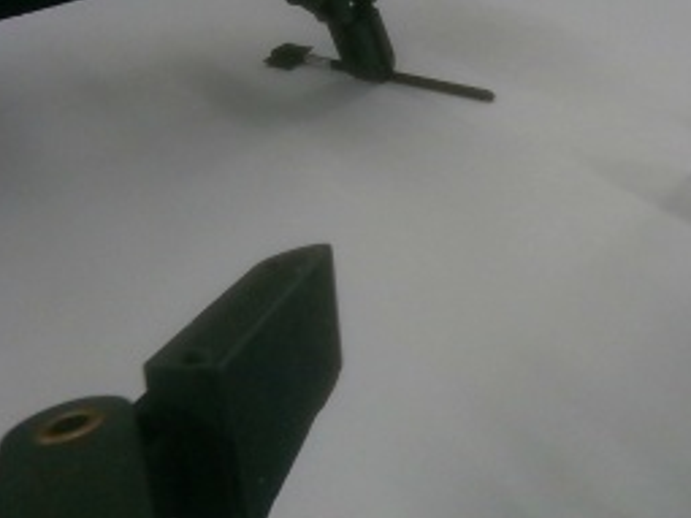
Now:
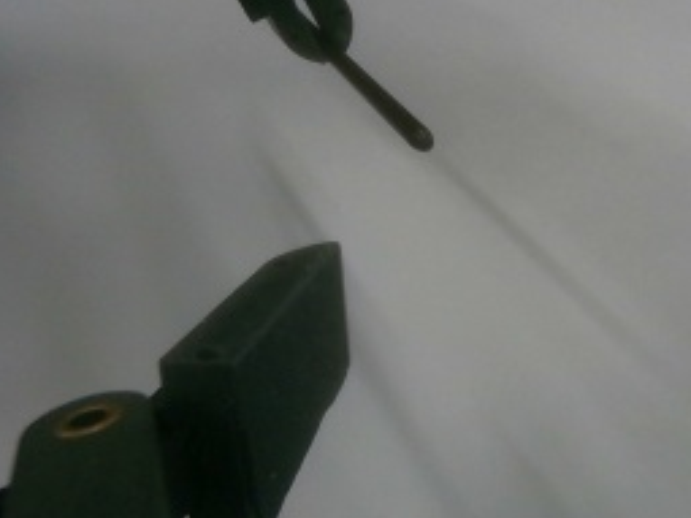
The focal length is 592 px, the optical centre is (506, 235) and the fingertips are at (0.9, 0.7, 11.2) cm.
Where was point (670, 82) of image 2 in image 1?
[547, 79]
